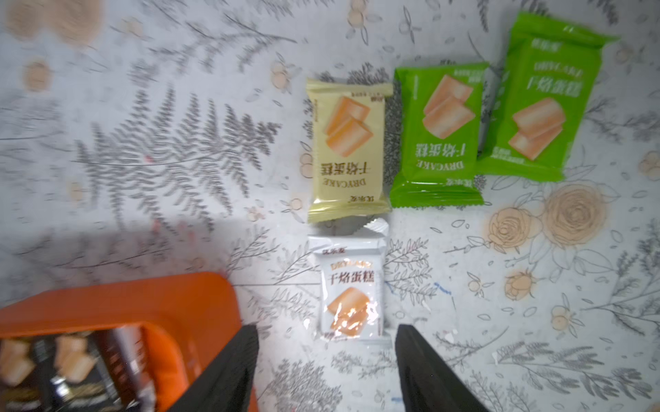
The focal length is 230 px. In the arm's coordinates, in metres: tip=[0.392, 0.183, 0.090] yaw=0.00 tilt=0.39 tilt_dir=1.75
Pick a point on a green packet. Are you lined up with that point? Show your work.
Green packet: pixel (553, 55)
Going straight down, the gripper lands at: (334, 281)
Offset right in the picture ~ 0.123 m
Offset up in the picture ~ 0.127 m
Picture right, in the arm's axes = (cos(yaw), sin(yaw)) = (cos(0.00), sin(0.00)) = (1.000, 0.000)
Picture up, in the arm's axes = (-sin(yaw), cos(yaw)) = (0.000, 1.000)
Move = offset right * picture right + offset up * picture up = 0.123 * (1.000, 0.000) + 0.127 * (0.000, 1.000) = (0.123, 0.127) m
New position = tip + move = (0.392, 0.183) + (0.123, 0.127) = (0.515, 0.310) m
Distance to move = sqrt(0.123**2 + 0.127**2) = 0.177 m
Lined up (within 0.02 m)? 0.177 >= 0.02, so no
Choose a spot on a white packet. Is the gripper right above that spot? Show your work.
White packet: pixel (349, 258)
Going straight down, the gripper lands at: (334, 281)
Offset right in the picture ~ 0.010 m
Offset up in the picture ~ 0.014 m
Picture right, in the arm's axes = (cos(yaw), sin(yaw)) = (cos(0.00), sin(0.00)) = (1.000, 0.000)
Picture up, in the arm's axes = (-sin(yaw), cos(yaw)) = (0.000, 1.000)
Move = offset right * picture right + offset up * picture up = 0.010 * (1.000, 0.000) + 0.014 * (0.000, 1.000) = (0.010, 0.014) m
New position = tip + move = (0.392, 0.183) + (0.010, 0.014) = (0.402, 0.197) m
Distance to move = sqrt(0.010**2 + 0.014**2) = 0.017 m
Lined up (within 0.02 m)? 0.017 < 0.02, so yes
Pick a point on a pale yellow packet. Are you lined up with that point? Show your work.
Pale yellow packet: pixel (349, 106)
Going straight down, the gripper lands at: (334, 281)
Offset right in the picture ~ 0.009 m
Offset up in the picture ~ 0.103 m
Picture right, in the arm's axes = (cos(yaw), sin(yaw)) = (cos(0.00), sin(0.00)) = (1.000, 0.000)
Picture up, in the arm's axes = (-sin(yaw), cos(yaw)) = (0.000, 1.000)
Move = offset right * picture right + offset up * picture up = 0.009 * (1.000, 0.000) + 0.103 * (0.000, 1.000) = (0.009, 0.103) m
New position = tip + move = (0.392, 0.183) + (0.009, 0.103) = (0.401, 0.286) m
Distance to move = sqrt(0.009**2 + 0.103**2) = 0.103 m
Lined up (within 0.02 m)? 0.103 >= 0.02, so no
